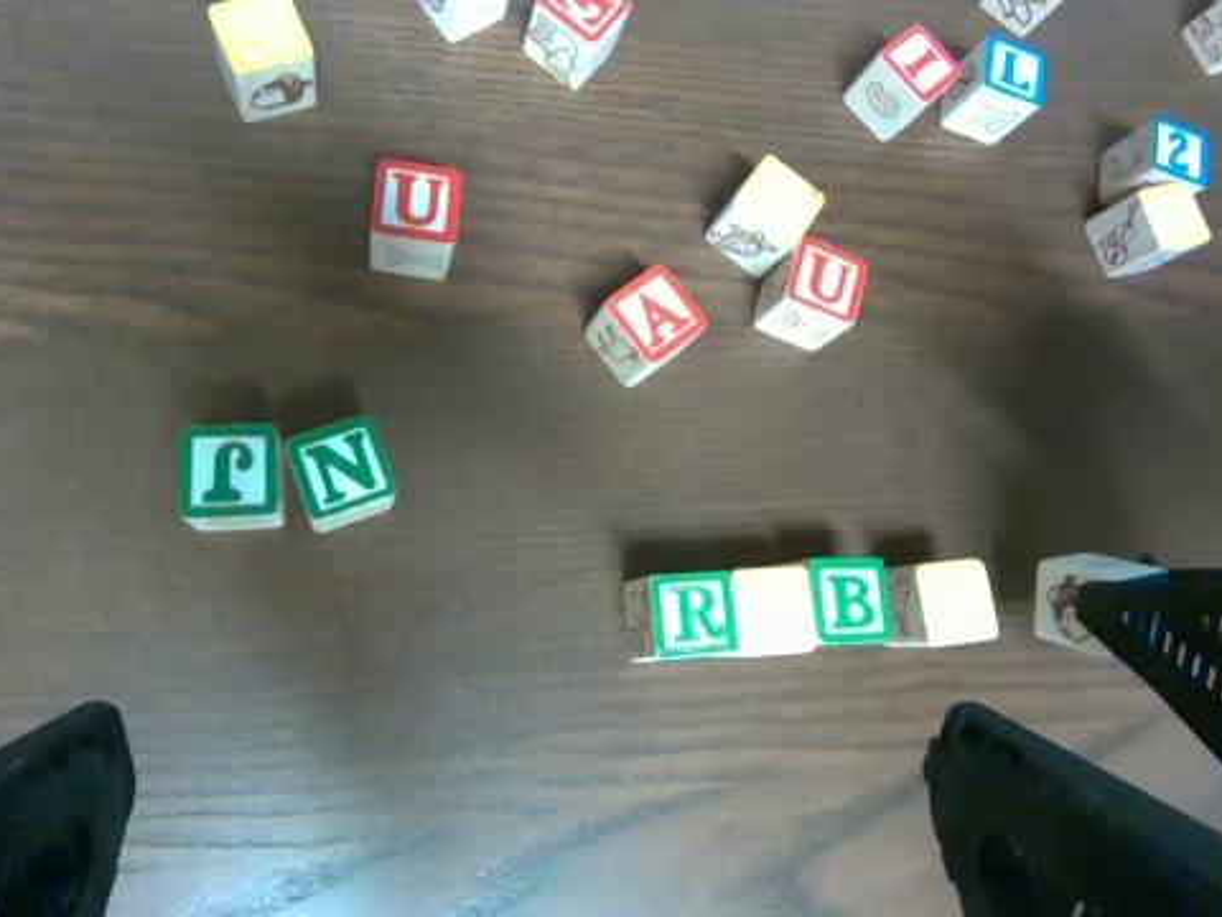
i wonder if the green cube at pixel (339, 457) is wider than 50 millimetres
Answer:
No.
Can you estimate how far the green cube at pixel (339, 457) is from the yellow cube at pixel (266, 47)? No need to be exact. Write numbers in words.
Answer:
One hundred fifty-three millimetres.
